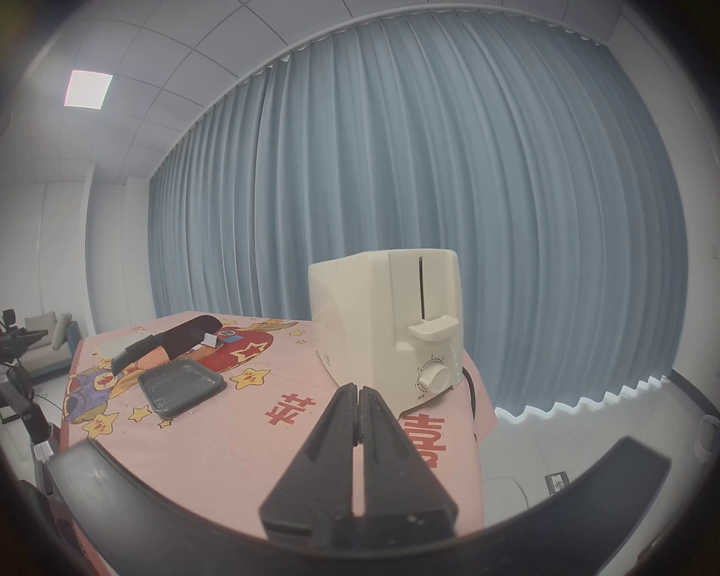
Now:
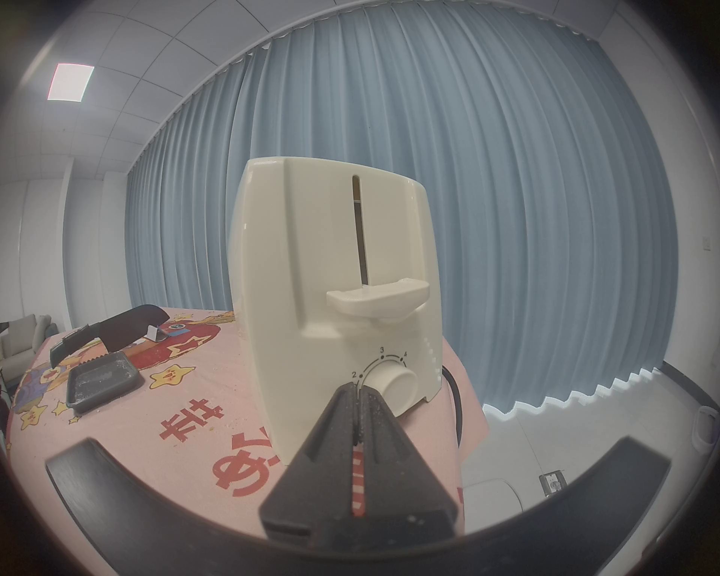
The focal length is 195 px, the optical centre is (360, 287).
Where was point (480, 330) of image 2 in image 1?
[493, 337]
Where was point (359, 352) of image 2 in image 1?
[421, 357]
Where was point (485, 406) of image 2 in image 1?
[497, 409]
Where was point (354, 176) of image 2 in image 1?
[420, 257]
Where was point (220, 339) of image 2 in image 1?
[278, 345]
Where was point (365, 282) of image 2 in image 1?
[423, 318]
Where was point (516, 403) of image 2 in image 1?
[527, 407]
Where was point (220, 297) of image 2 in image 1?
[248, 301]
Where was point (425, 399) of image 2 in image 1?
[452, 387]
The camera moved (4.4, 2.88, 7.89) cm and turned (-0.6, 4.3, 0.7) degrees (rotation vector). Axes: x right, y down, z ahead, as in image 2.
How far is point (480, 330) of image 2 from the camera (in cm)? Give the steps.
In image 1: (493, 337)
Lens distortion: too large to triangulate
Estimated depth ≈ 80.7 cm
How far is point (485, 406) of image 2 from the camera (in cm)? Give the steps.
In image 1: (497, 409)
Lens distortion: too large to triangulate
Estimated depth ≈ 86.1 cm
